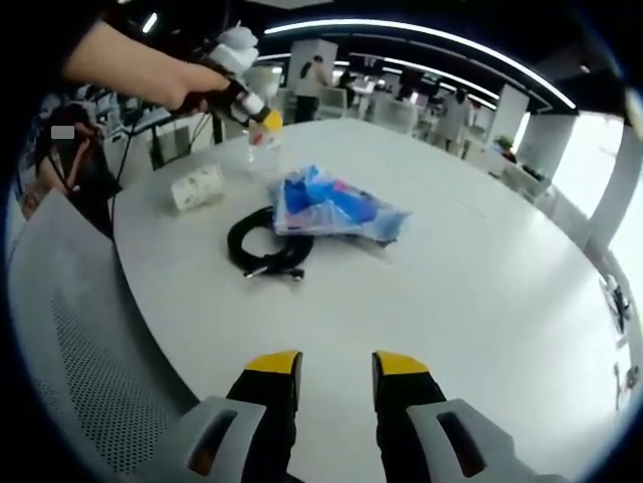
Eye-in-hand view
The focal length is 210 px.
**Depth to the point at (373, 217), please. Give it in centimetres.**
Roughly 30.2 centimetres.

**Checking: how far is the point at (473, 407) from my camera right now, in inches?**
That's 5.2 inches.

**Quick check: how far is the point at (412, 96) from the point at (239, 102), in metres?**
Close to 2.977 metres.

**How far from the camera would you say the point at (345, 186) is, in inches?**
Somewhere near 13.0 inches.

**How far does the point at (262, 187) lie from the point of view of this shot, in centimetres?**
It's about 34.7 centimetres away.

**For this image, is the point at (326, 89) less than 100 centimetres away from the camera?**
no

